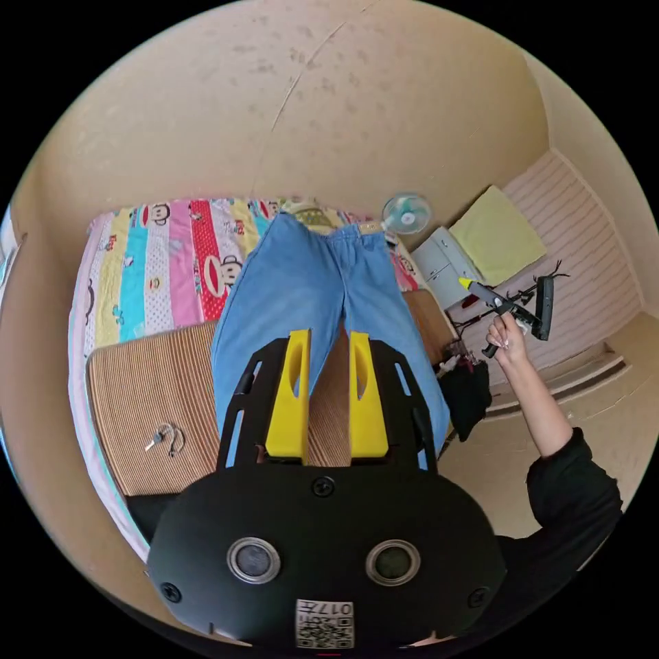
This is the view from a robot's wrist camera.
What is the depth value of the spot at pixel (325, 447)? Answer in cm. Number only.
59.9
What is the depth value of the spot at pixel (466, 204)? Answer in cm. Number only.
178.3
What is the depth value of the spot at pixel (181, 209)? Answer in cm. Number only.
67.7
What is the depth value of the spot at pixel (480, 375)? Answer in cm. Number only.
85.0
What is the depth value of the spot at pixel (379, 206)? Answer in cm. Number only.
144.3
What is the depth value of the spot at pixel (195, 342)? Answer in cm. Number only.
53.7
